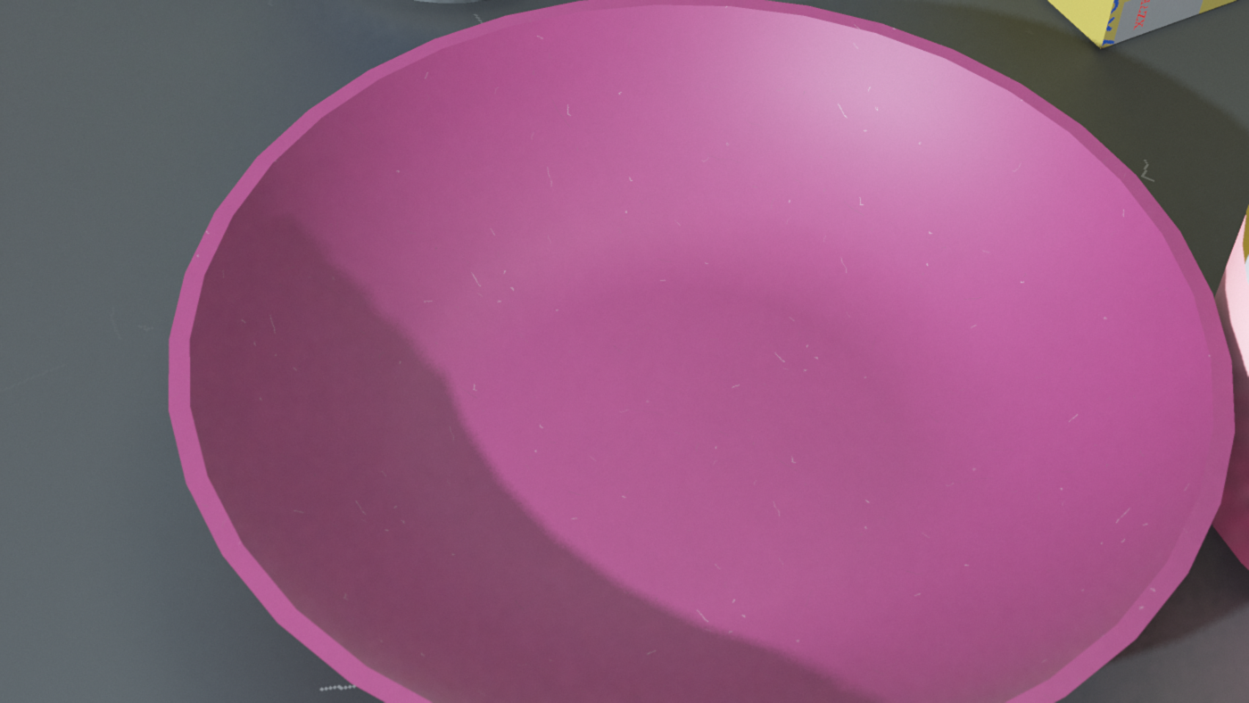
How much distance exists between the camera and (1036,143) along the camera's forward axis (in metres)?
0.304

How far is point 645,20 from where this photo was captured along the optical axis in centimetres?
32.2

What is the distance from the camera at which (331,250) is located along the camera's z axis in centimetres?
29.9

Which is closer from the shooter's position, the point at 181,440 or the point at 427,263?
the point at 181,440

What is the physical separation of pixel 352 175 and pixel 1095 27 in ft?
0.514

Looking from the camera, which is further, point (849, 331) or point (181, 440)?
point (849, 331)

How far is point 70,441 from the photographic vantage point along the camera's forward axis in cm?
29.5

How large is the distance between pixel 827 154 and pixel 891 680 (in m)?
0.105

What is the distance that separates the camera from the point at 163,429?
297 millimetres

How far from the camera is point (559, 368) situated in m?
0.302

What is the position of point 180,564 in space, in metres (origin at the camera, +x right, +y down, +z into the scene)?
(-0.068, 0.033, 0.280)

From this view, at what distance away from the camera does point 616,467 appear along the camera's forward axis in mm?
289

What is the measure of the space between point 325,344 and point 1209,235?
0.161 meters

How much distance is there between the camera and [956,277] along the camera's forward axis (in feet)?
1.012

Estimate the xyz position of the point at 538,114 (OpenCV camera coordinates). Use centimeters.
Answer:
(-1.5, -4.2, 32.1)

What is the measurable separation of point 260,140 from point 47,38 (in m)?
0.055

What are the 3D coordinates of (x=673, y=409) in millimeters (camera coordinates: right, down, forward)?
(8, 10, 297)

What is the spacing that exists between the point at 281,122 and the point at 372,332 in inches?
2.72

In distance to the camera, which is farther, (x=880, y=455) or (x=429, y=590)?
(x=880, y=455)

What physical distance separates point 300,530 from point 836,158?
0.392ft

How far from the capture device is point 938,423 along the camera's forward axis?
0.970 ft
